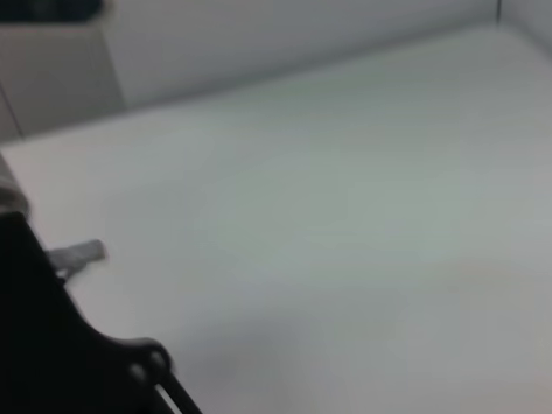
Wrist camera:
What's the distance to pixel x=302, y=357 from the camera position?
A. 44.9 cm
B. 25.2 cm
A.
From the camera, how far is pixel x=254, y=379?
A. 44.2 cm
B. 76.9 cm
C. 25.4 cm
A.
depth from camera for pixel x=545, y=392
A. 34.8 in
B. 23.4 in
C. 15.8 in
C.
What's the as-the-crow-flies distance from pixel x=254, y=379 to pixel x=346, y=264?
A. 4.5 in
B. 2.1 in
A.
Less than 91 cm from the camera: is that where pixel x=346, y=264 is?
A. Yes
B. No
A.
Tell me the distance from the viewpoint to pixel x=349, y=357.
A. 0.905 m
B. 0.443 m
B.
